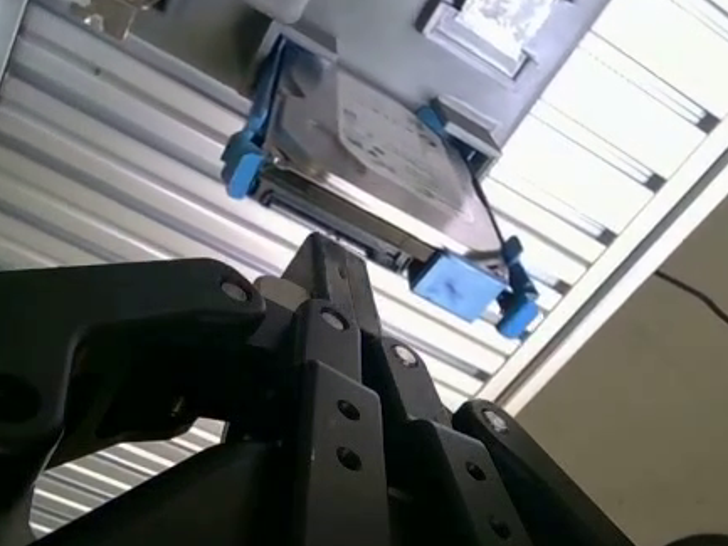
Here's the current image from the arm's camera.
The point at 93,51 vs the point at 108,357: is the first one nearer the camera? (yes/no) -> No
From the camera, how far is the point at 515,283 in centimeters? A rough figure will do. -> About 24 cm
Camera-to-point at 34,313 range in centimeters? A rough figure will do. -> About 8 cm
